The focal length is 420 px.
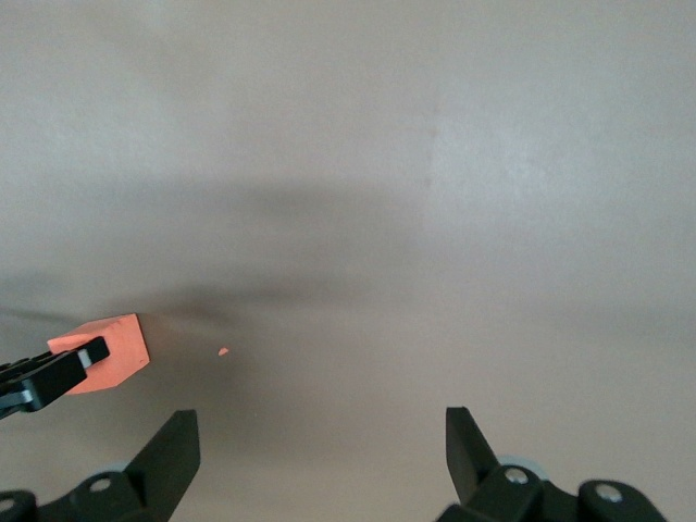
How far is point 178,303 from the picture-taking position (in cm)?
47.0

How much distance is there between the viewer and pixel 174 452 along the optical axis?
0.423ft

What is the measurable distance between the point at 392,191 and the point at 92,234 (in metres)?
0.33

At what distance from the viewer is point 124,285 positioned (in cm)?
47.2

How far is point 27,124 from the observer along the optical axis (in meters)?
0.45

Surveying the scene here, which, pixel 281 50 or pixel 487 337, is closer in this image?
pixel 281 50

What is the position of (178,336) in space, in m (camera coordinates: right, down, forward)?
(-0.196, 0.084, 0.478)

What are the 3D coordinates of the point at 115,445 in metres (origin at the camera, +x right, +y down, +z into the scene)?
(-0.292, 0.227, 0.517)

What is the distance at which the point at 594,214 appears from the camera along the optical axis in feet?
1.34

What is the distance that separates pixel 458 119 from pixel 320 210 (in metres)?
0.16

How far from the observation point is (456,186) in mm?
415

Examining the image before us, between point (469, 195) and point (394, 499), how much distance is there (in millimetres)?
363

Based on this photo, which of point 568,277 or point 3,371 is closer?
point 3,371

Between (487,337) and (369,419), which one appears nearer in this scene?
(487,337)

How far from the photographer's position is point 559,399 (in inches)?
17.73

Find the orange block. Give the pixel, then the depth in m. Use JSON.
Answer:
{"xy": [113, 355], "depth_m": 0.420}

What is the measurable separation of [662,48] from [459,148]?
0.20m

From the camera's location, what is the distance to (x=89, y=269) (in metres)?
0.47
